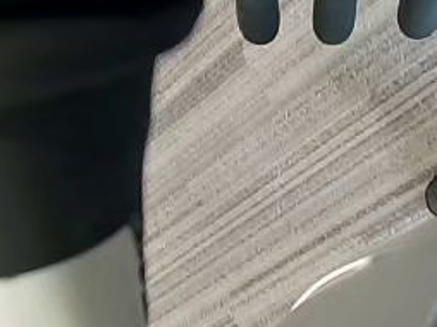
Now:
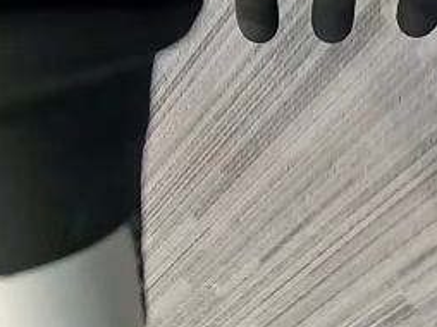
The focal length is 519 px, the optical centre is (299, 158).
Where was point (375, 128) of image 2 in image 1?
[227, 157]
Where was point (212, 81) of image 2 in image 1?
hidden
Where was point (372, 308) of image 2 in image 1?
[204, 324]
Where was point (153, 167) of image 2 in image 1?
hidden
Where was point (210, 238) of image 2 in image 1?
hidden
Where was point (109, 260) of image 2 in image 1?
on the gripper
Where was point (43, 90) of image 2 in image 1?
on the gripper
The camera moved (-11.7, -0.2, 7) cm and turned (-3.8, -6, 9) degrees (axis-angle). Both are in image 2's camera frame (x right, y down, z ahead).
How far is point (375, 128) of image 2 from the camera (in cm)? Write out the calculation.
Same point in image 1: (227, 157)
Lens distortion: small
With the camera's turn undone = (227, 157) rotated by (3.8, 6, -9) degrees = (280, 130)
Shift in x = 280 - 375 = -95 px
Pixels from centre = 280 - 299 = -19 px
Depth = (focal length · move right - pixels from centre · move ahead) / shift = (519 · (-11.7) - (-19) · 7) / (-95) = (-6072.3 - (-133)) / (-95) = -5939.3 / (-95) = 62.5 cm
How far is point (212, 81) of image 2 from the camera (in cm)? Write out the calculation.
Same point in image 1: hidden, so can't triangulate
Estimated depth ≈ 70.3 cm
